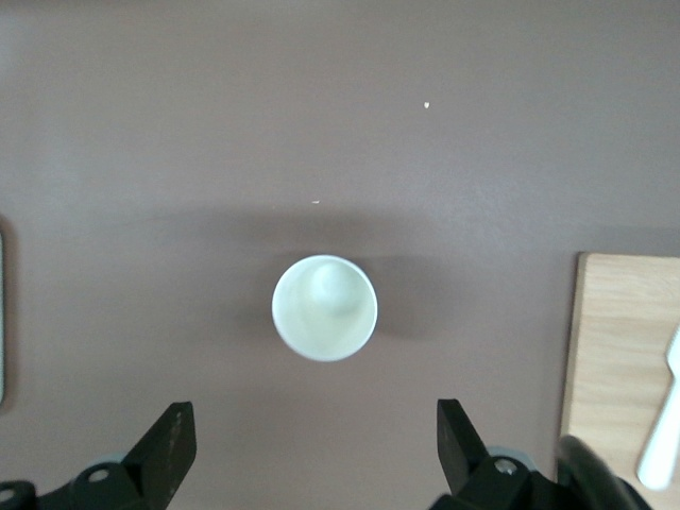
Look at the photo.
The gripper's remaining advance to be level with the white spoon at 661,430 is 0.159 m.
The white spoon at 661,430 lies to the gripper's right.
